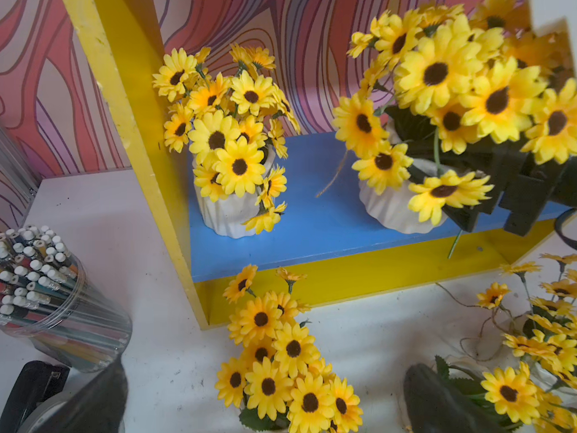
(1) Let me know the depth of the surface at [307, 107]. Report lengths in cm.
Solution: Depth: 63.5 cm.
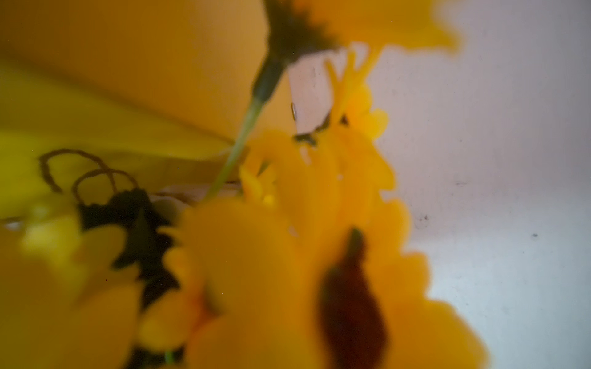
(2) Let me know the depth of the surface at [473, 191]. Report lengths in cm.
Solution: Depth: 12.6 cm.
